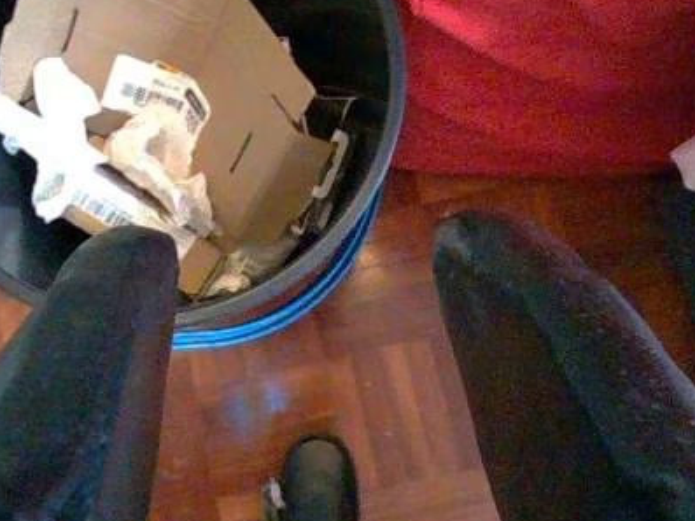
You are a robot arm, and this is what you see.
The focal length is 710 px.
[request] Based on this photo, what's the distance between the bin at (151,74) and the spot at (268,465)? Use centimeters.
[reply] around 37.2 centimeters
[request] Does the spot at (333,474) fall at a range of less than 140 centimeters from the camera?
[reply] yep
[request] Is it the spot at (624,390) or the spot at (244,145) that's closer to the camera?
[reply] the spot at (624,390)
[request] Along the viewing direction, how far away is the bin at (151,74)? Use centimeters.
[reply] around 50.5 centimeters
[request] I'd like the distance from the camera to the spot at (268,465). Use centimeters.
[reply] around 66.9 centimeters
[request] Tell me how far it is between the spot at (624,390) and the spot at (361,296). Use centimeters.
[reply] around 61.6 centimeters
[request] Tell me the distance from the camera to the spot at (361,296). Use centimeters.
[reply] around 68.0 centimeters
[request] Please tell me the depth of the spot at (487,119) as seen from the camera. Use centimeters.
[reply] around 50.6 centimeters
